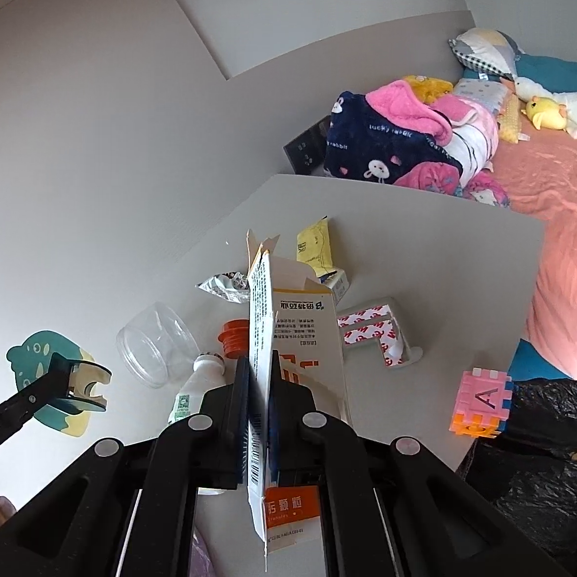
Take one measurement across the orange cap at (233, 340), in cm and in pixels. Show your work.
Actual size ≈ 3.9 cm
Edge pixels: (233, 319), (233, 359)
Size in pixels = 359 − 319 = 40 px
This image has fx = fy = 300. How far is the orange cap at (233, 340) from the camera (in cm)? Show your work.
Distance = focal length × actual size / size in pixels = 300 × 3.9 / 40 = 29.2 cm
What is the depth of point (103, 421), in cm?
33.8
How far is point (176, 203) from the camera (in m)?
0.481
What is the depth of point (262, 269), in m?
0.118
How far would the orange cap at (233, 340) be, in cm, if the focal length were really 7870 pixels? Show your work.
Distance = focal length × actual size / size in pixels = 7870 × 3.9 / 40 = 767.3 cm
